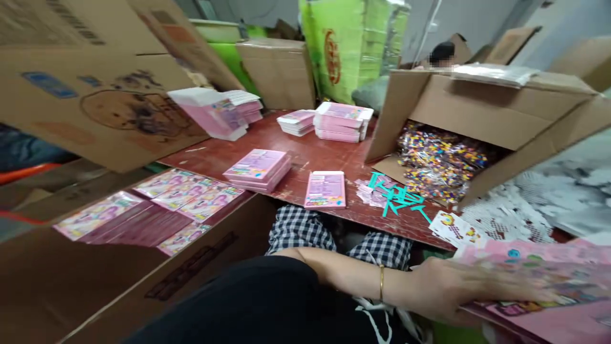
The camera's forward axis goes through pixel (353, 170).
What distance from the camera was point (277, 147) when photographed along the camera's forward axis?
2.563 ft

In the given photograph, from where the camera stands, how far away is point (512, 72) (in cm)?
34.4

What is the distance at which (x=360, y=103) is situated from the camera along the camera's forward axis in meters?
1.053

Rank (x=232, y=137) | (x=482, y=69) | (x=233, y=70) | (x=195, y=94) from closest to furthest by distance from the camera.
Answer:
(x=482, y=69)
(x=195, y=94)
(x=232, y=137)
(x=233, y=70)

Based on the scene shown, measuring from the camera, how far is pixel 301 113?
2.793ft

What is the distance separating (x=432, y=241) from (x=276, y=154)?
0.643 m

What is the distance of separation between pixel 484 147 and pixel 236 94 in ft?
3.776

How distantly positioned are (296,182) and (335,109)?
0.506 m

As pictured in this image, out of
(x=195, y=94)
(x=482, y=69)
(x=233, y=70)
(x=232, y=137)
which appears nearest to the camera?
(x=482, y=69)

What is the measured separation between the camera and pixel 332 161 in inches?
27.11

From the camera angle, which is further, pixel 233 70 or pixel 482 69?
pixel 233 70

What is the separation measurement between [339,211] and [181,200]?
60.4 centimetres

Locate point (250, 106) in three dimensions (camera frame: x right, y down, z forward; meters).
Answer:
(-0.589, -0.488, 0.868)

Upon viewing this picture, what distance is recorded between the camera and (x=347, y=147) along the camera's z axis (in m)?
0.795

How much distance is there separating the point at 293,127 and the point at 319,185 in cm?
48.7

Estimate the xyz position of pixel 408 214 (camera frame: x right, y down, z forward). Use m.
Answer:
(0.186, 0.197, 0.515)

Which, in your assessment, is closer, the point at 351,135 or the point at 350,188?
the point at 350,188

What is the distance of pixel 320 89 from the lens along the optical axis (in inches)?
47.05

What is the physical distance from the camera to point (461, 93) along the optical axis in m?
0.415

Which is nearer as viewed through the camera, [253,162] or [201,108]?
[253,162]

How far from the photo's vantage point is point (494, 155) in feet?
1.725

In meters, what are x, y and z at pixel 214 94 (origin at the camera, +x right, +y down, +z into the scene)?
(-0.608, -0.443, 0.665)

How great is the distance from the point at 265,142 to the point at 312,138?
9.83 inches
